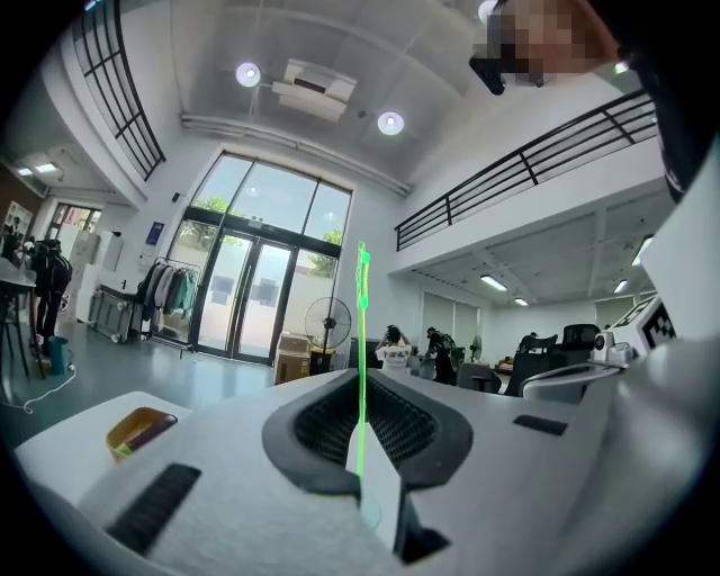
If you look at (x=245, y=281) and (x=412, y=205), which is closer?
(x=245, y=281)

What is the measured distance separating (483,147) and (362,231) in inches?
129.12

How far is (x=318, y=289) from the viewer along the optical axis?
366.3cm

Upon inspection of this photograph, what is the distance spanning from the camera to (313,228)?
3.81 metres

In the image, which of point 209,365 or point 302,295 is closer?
point 209,365

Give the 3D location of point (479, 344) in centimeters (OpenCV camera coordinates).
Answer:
(390.9, 196.0, 472.3)

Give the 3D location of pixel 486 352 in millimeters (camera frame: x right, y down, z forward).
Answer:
(5082, 2730, 5652)

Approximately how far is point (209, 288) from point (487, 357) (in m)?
8.95

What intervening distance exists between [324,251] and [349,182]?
2073 millimetres

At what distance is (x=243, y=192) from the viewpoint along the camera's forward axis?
3.14 meters

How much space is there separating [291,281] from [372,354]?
85.70 inches

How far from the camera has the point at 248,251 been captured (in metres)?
3.05

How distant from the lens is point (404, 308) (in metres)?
4.32

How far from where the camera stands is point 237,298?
2.85m

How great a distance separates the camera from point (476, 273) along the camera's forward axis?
3.87 m

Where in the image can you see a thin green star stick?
(360, 339)

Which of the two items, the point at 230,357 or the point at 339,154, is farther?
the point at 339,154

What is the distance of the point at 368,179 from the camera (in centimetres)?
441.1
